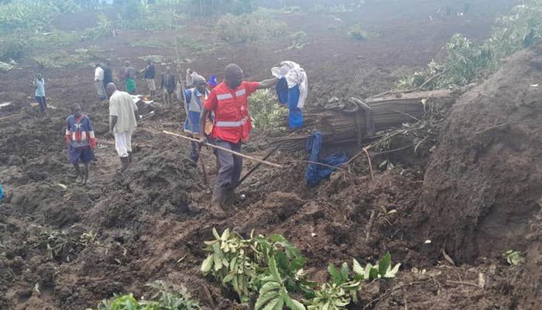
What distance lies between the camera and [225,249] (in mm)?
4414

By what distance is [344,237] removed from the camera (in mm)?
5055

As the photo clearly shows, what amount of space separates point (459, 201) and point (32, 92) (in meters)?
16.8

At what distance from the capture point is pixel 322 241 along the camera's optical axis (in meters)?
4.93

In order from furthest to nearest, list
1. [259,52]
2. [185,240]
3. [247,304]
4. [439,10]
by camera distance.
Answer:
[439,10]
[259,52]
[185,240]
[247,304]

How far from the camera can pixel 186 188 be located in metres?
7.28

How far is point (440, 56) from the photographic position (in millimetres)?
17891

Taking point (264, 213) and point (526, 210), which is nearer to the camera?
point (526, 210)

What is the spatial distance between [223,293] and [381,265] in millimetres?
1416

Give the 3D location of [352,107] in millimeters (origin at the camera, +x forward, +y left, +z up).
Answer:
(6578, -1092, 637)

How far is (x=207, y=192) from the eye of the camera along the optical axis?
288 inches

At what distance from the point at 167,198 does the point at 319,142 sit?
7.54ft

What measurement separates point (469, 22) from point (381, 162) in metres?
22.4

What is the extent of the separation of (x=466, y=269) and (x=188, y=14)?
38.5m

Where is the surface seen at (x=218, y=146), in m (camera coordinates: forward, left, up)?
(6.27, 0.67, 0.10)

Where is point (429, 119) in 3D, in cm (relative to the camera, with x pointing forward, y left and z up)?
(627, -202, 45)

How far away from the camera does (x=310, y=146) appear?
6.79 meters

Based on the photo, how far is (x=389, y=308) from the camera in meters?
3.56

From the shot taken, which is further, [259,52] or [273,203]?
[259,52]

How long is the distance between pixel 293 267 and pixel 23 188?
6.34 meters

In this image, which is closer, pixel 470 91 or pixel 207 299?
pixel 207 299

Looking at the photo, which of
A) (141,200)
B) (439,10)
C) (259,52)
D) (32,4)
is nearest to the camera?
(141,200)

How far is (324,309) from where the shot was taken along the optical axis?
3.63 metres
